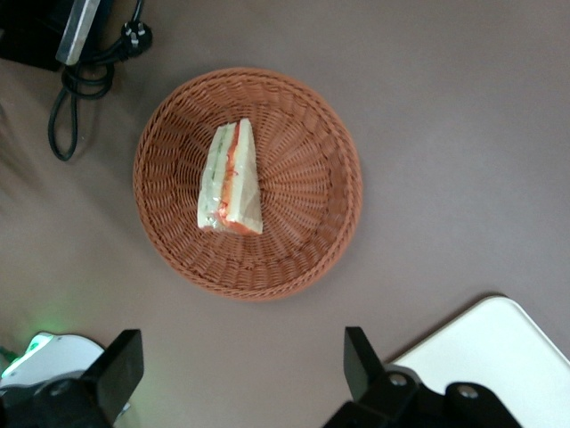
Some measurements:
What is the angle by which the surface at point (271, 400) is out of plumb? 90°.
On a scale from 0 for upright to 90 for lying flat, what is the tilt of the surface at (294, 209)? 85°.
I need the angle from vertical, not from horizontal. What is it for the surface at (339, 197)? 26°.
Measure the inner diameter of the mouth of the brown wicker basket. 27.1 cm.
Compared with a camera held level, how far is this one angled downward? 75°.
